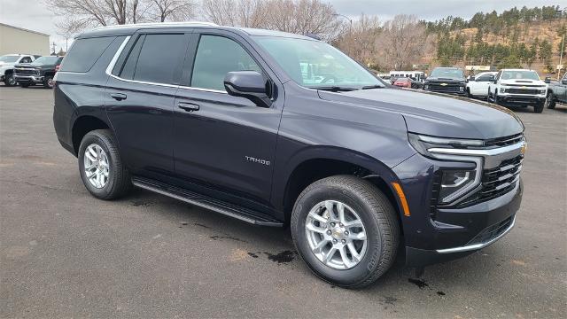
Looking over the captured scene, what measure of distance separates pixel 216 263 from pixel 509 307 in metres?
2.13

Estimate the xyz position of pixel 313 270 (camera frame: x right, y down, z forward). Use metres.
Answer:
(0.22, 0.83, 3.40)

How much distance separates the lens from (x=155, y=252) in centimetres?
376

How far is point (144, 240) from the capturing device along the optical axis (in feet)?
13.2

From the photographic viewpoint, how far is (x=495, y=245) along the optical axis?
414 centimetres

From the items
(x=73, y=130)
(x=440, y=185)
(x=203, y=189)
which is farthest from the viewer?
(x=73, y=130)

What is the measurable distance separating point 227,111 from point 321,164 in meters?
0.91

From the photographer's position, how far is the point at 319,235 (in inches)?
134

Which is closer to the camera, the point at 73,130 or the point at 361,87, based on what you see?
the point at 361,87

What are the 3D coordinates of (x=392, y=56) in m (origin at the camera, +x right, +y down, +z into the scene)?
(17.56, -16.56, 73.06)

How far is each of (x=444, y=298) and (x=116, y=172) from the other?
3420 mm

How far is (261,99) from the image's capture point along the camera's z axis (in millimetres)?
3535

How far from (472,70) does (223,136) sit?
241 feet

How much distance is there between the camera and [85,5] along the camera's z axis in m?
38.8

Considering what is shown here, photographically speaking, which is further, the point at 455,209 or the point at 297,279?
the point at 297,279

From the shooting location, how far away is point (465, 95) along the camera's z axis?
24.1 metres

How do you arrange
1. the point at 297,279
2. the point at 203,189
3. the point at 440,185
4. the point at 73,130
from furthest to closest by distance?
the point at 73,130, the point at 203,189, the point at 297,279, the point at 440,185

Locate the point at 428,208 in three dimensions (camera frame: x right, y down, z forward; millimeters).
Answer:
(906, 308, 2848)

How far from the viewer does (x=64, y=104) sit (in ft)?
17.2

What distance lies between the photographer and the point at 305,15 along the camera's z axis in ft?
143

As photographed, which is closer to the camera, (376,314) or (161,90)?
(376,314)

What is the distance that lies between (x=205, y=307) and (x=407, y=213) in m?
1.44

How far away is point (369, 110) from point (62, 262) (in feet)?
8.52
